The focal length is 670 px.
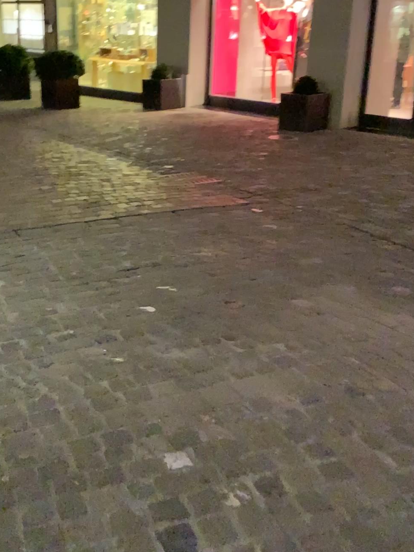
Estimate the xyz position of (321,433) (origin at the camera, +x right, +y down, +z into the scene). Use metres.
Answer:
(0.38, 0.52, 2.27)

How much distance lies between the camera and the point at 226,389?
8.29ft

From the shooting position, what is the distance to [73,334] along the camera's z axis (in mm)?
2916

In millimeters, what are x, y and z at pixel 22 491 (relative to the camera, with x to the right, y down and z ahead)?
(-530, 615, 1968)

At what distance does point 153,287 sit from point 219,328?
580mm

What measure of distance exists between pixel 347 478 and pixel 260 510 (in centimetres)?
30

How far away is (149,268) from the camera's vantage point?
3.74 meters

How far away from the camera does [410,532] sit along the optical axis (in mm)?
1853

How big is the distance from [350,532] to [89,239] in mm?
2733

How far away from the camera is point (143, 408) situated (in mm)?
2389

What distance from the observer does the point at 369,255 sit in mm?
4175

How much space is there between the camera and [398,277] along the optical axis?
3828 millimetres

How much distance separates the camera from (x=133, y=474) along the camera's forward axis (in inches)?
80.8

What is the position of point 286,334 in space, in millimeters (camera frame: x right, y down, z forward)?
(348, 258, 2997)

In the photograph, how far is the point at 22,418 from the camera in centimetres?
231
